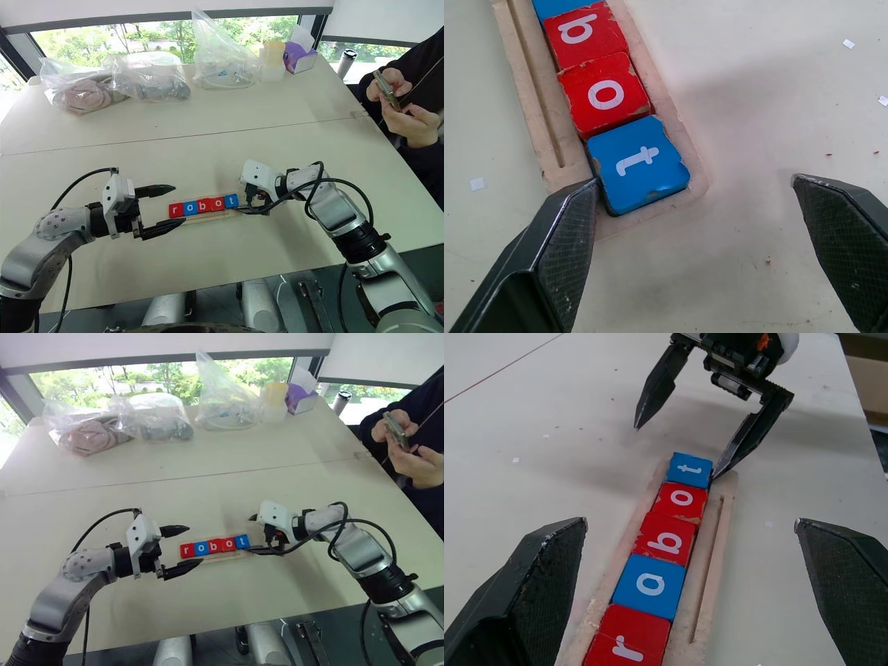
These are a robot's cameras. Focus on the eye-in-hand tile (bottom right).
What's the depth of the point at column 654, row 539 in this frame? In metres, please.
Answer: Somewhere near 0.171 metres.
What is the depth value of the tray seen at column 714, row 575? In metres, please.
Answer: The depth is 0.163 metres.
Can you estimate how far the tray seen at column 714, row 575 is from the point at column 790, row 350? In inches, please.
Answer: ~6.4 inches
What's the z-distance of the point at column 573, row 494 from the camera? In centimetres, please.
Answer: Roughly 19.5 centimetres from the viewpoint.
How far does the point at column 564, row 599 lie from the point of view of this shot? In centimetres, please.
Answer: 8.3 centimetres, roughly.
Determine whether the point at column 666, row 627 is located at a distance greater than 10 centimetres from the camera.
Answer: Yep
